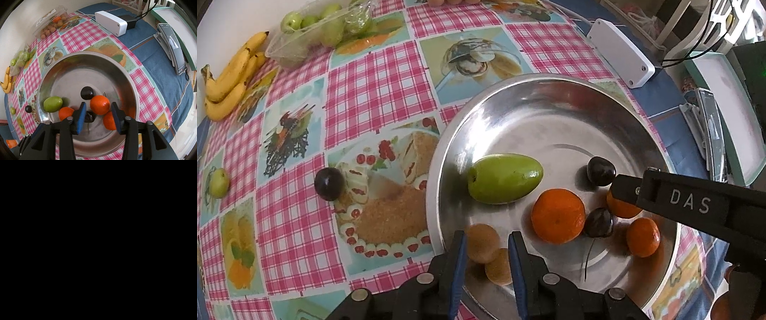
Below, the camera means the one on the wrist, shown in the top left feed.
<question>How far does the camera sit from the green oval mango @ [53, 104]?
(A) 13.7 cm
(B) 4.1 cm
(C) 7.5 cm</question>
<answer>(A) 13.7 cm</answer>
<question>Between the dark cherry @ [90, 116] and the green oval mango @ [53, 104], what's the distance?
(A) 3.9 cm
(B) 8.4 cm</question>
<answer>(B) 8.4 cm</answer>
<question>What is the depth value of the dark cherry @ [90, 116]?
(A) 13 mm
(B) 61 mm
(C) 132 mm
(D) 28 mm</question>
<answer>(C) 132 mm</answer>
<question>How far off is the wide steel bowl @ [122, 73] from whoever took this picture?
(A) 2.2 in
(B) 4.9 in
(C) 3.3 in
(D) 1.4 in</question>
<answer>(B) 4.9 in</answer>
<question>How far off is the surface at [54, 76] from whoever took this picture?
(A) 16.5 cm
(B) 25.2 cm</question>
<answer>(A) 16.5 cm</answer>
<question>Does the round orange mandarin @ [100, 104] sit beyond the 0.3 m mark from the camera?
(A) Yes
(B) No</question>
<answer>(B) No</answer>
